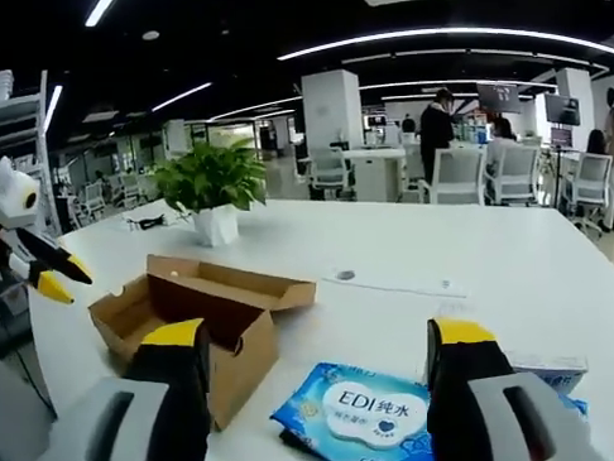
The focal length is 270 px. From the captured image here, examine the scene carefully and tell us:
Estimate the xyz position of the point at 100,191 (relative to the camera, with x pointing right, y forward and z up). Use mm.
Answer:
(-4391, 4347, 700)

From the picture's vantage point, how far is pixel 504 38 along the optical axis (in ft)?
8.96

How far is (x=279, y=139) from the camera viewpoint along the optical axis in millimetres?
5393

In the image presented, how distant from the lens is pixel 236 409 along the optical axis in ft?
0.89

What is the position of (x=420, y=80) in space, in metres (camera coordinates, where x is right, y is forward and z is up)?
(2.553, 4.919, 3.358)

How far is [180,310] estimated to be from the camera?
1.482 ft

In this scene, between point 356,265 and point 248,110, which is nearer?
point 356,265

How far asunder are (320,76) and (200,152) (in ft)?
17.69

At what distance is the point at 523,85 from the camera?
13.102 ft

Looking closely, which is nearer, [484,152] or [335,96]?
[484,152]

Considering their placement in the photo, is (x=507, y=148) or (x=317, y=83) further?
(x=317, y=83)

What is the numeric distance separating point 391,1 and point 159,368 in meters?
3.12

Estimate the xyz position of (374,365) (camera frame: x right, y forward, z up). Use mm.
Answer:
(90, 325, -188)

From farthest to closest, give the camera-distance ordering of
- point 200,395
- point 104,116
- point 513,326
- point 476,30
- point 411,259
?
1. point 104,116
2. point 476,30
3. point 411,259
4. point 513,326
5. point 200,395

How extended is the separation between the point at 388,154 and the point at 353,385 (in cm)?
322.8

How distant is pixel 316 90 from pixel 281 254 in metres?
5.46

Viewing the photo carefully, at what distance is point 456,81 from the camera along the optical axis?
466.8 cm

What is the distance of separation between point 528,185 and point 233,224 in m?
2.63

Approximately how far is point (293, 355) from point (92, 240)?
47.95 inches

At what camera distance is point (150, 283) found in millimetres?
454

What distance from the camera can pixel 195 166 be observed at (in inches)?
27.94

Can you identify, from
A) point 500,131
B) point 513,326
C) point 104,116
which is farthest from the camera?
point 104,116

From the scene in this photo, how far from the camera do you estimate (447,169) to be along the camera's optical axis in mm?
1903
